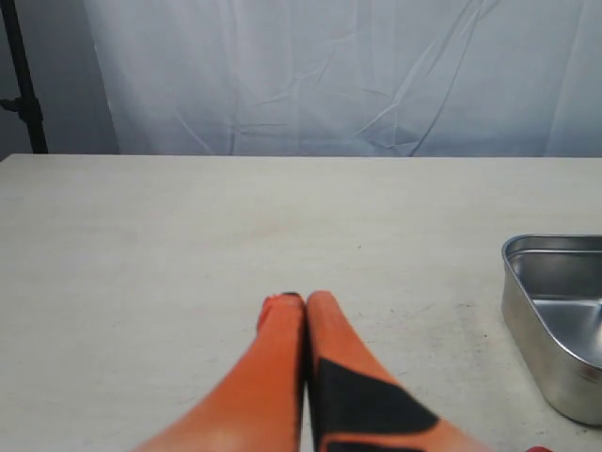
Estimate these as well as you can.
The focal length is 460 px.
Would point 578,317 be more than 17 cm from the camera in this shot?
Yes
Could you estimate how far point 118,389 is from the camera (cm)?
33.6 cm
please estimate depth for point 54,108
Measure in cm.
75.1 cm
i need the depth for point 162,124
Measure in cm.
75.6 cm
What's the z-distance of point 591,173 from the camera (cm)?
64.9 cm
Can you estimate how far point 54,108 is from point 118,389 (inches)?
22.4 in
